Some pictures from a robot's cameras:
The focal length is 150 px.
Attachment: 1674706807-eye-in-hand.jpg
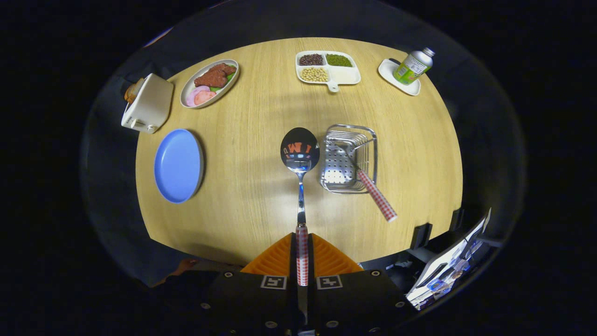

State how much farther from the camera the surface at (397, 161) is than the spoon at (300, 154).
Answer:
15 centimeters
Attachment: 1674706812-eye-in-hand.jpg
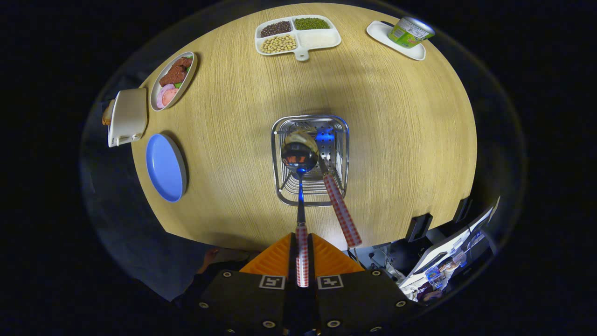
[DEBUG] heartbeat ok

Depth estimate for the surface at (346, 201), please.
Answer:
27 centimeters
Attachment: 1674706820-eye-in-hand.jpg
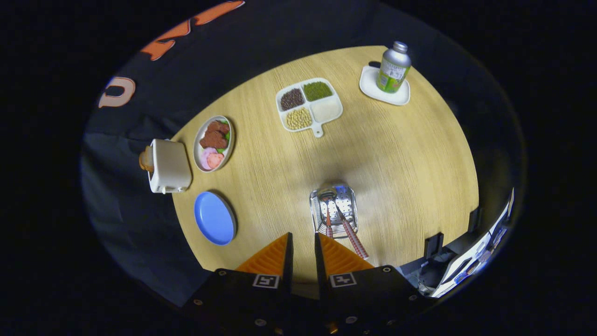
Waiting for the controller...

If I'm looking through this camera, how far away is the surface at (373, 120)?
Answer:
31 centimeters
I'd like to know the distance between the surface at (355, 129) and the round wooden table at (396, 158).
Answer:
12 centimeters
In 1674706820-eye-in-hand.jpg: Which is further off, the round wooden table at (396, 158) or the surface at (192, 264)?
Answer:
The surface at (192, 264)
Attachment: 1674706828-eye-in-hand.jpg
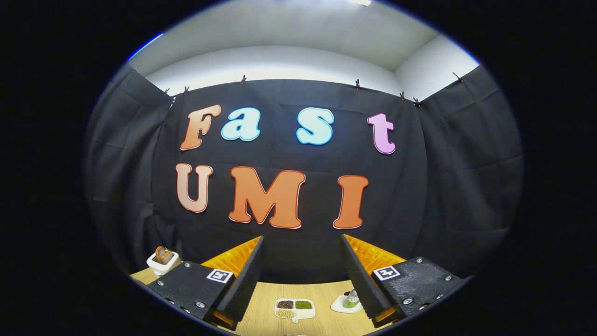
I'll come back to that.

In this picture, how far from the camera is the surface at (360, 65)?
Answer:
98 centimeters
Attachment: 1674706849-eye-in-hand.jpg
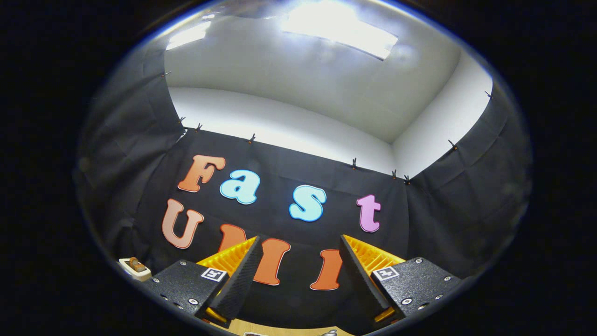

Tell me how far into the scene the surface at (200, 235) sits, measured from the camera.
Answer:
59 centimeters
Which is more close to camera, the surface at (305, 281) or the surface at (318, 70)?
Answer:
The surface at (305, 281)
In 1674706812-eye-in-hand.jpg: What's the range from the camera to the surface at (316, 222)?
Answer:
30 centimeters
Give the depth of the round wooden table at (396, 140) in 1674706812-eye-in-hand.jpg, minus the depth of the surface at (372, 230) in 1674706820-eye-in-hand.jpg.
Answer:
-8 centimeters
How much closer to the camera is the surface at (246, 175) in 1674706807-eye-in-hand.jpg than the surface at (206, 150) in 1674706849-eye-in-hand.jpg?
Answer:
60 centimeters
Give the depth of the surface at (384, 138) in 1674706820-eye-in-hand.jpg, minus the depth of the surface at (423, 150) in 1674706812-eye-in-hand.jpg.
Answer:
8 centimeters
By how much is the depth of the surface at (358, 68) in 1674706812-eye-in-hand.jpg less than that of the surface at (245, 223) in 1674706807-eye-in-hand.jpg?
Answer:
12 centimeters
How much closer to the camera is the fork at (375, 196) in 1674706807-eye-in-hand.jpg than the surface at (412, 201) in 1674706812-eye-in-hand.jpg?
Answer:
10 centimeters
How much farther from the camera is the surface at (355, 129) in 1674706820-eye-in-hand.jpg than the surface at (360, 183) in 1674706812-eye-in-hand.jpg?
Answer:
6 centimeters
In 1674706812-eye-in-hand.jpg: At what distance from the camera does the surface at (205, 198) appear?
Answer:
32 centimeters
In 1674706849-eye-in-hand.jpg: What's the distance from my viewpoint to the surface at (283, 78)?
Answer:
123 centimeters
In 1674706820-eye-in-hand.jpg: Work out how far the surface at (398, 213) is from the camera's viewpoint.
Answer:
29 centimeters
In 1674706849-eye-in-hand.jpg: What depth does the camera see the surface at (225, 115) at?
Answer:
117 centimeters
